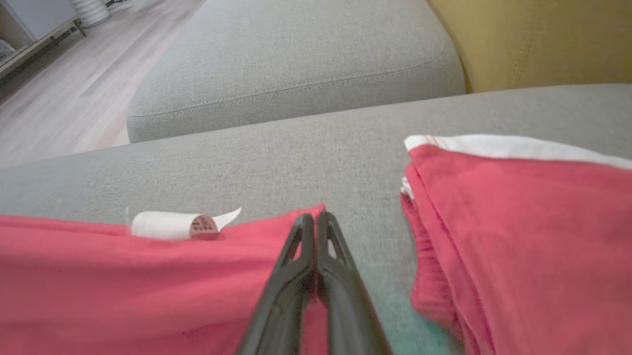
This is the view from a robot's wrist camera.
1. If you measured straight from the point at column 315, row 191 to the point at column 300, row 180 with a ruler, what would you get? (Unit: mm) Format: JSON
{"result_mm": 18}
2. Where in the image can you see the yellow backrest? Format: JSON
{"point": [554, 16]}
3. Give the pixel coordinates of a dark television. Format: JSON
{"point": null}
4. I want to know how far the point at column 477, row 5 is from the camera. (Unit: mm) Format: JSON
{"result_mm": 399}
